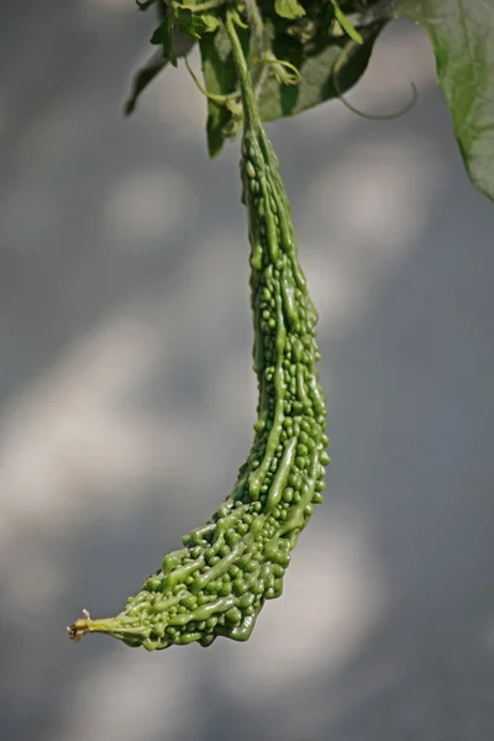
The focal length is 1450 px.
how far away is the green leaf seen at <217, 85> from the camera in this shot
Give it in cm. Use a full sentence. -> Seen from the camera, the green leaf seen at <217, 85> lies at a depth of 45.9 cm.
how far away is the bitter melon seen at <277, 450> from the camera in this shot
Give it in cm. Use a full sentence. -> Measured from the camera, the bitter melon seen at <277, 450> is 41.5 cm away.
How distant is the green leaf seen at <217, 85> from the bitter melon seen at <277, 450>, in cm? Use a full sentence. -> A straight line from the bitter melon seen at <277, 450> to the green leaf seen at <217, 85> would be 12.2 cm long.
